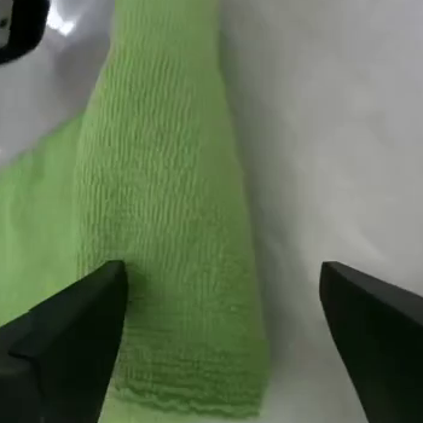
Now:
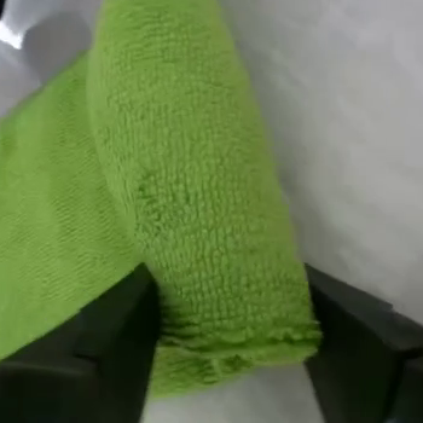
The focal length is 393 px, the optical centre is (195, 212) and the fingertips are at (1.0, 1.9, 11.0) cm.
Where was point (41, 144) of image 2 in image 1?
[65, 179]
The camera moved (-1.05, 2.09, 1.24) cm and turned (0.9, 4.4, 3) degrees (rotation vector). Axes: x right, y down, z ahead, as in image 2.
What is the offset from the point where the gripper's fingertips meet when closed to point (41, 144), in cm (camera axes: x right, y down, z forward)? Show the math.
In image 1: (65, 179)
Lens distortion: small
Without the rotation = (65, 179) rotated by (-0.9, -4.4, -3) degrees = (29, 192)
Shift in y = 192 - 144 = 48 px
Pixels from centre = 192 - 212 = -20 px
Depth = (focal length * move down - pixels from centre * move ahead) / shift = (393 * 2.09 - (-20) * 1.24) / 48 = (821.37 - (-24.8)) / 48 = 846.17 / 48 = 17.6 cm
Right of the camera = (x - centre x) * depth / focal length = (41 - 195) * 17.6 / 393 = -6.9 cm
Down from the camera = (y - centre y) * depth / focal length = (144 - 212) * 17.6 / 393 = -3.0 cm
Offset = (right, down, depth) - fingertips = (-6.9, -3.0, 17.6) - (1.0, 1.9, 11.0) = (-7.9, -4.9, 6.6) cm
Between the fingers? no
